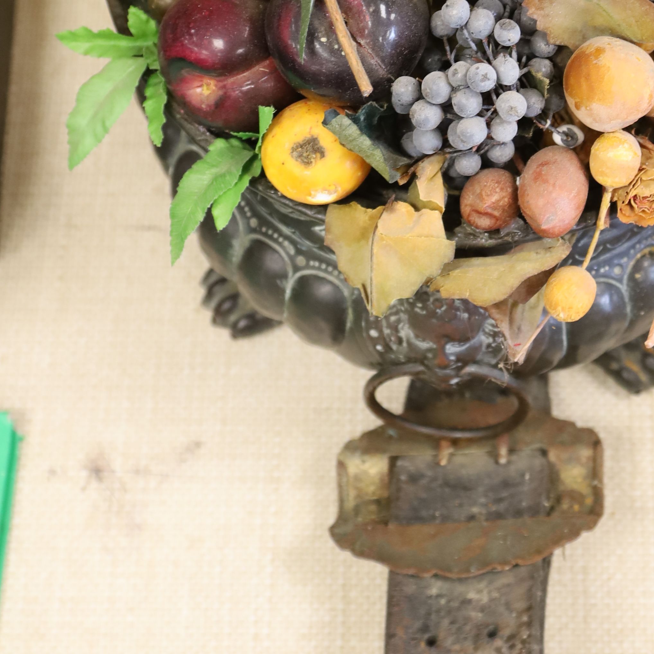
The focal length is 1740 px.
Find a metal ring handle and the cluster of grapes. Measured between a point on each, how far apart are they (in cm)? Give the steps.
Metal ring handle: pixel (448, 386), depth ≈ 79.2 cm
Cluster of grapes: pixel (477, 84), depth ≈ 61.5 cm
Offset in the image plane ≈ 12.0 cm
Depth offset = 79.2 - 61.5 = 17.7 cm
Straight-line distance = sqrt(offset in the image plane^2 + depth offset^2) = sqrt(12.0^2 + 17.7^2) = 21.4 cm
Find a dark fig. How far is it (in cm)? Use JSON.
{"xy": [366, 17], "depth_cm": 61.7}
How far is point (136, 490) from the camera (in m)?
0.880
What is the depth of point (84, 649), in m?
0.852
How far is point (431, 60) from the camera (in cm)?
64.1
